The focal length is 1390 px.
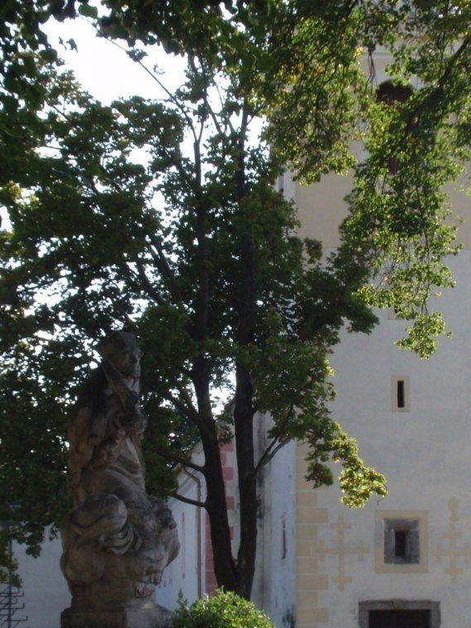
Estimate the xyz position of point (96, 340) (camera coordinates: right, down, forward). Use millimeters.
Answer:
(-2567, 494, 25822)

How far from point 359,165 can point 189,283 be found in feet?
29.4

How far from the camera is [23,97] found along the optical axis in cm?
1081

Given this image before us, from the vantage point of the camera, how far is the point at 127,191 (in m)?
26.0

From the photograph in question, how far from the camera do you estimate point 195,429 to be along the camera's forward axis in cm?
2758

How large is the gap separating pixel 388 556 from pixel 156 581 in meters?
26.6

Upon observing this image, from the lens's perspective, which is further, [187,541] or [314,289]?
[187,541]

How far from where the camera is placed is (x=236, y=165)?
2703 centimetres

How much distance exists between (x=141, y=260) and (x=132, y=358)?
59.2 ft

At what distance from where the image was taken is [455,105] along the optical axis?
1658cm

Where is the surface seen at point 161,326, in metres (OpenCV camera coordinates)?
(-1.28, 0.22, 24.27)

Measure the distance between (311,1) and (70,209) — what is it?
38.4ft

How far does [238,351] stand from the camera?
2438 cm

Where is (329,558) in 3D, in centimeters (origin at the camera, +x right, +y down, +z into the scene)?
(226, 590, 3343)

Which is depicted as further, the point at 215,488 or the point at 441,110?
the point at 215,488

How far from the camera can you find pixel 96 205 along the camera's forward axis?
25429mm

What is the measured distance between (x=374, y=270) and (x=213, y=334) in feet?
12.8

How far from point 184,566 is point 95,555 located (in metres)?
45.6

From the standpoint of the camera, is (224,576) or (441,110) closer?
(441,110)

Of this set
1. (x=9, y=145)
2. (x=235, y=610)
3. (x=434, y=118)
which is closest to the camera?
(x=9, y=145)

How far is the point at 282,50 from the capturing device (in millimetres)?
14970

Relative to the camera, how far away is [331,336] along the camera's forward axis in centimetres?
2687

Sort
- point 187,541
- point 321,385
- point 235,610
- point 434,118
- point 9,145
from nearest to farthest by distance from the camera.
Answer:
point 9,145 < point 434,118 < point 235,610 < point 321,385 < point 187,541
